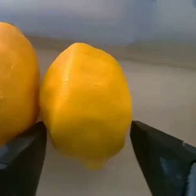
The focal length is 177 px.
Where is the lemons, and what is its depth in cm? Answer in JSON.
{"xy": [85, 103], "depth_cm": 8.3}
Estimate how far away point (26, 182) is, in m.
0.073
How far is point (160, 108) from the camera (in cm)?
13.3
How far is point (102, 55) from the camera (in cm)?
9.7
